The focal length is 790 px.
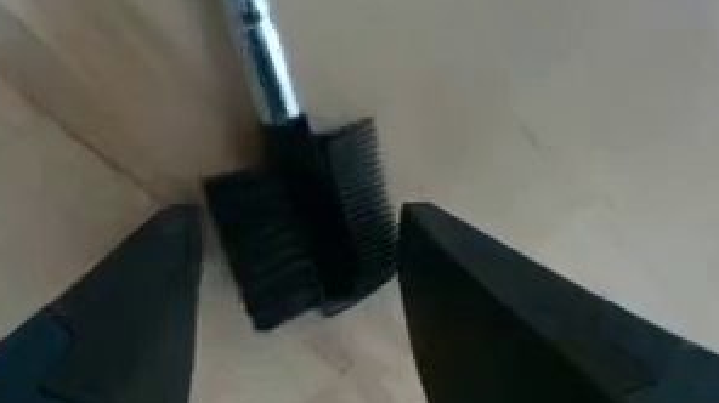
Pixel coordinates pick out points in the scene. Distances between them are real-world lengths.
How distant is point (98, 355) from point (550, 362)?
0.038m

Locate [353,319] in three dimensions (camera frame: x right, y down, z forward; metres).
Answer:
(-0.001, 0.016, 0.115)

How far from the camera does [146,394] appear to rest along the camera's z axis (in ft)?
0.232

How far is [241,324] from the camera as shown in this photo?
11.1cm

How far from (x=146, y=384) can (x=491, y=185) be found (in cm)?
6.0

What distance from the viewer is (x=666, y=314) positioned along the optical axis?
0.427ft

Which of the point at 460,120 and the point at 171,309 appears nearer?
the point at 171,309

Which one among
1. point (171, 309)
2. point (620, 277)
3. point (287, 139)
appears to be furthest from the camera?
point (620, 277)

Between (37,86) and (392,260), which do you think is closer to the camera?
(37,86)

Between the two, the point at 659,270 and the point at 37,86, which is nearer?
the point at 37,86

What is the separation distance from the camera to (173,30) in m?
0.094

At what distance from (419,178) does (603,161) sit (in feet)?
0.090

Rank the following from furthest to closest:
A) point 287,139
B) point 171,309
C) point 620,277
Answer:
1. point 620,277
2. point 287,139
3. point 171,309

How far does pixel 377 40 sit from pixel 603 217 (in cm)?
4.4

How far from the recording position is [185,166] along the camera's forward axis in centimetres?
10.1

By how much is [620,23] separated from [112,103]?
2.72 inches

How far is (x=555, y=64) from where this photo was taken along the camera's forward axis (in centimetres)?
11.1

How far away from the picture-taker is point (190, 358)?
10.1cm

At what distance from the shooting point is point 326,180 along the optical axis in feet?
0.343

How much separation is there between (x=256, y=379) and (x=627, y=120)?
64mm

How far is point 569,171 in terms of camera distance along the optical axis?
0.117m

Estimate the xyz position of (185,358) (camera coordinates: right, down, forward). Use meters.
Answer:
(-0.021, 0.019, 0.095)

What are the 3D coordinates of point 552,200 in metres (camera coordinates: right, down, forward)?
(0.027, -0.001, 0.118)
